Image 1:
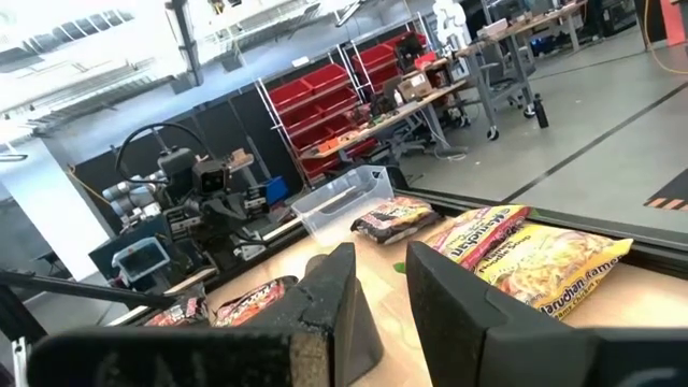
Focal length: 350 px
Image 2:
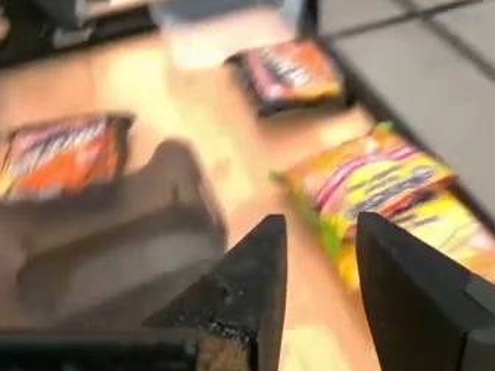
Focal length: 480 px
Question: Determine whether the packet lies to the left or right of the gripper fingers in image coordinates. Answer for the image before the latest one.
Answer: right

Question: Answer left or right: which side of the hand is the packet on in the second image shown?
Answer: left

